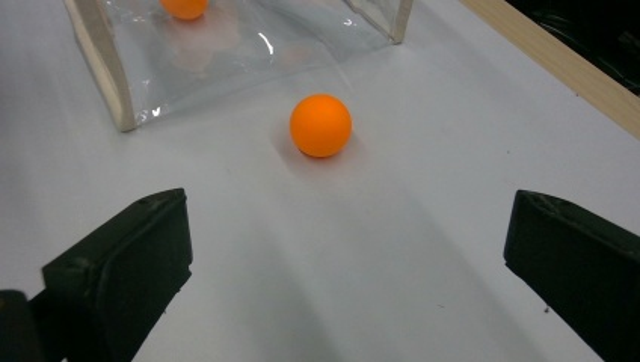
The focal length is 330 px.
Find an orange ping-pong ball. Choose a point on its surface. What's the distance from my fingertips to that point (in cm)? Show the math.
Where the fingertips would meet: at (345, 199), depth ~ 11.2 cm
Orange ping-pong ball: at (320, 116), depth ~ 19.8 cm
Ahead = object depth - fingertip depth = 19.8 - 11.2 = 8.6 cm
Right of the fingertips ~ -0.8 cm
Down from the fingertips ~ -4.5 cm
Straight-line distance = sqrt(ahead**2 + right**2 + down**2) = sqrt(8.6**2 + (-0.8)**2 + (-4.5)**2) = 9.7 cm
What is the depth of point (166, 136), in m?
0.22
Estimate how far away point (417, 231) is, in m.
0.20
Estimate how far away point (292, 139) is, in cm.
21.3
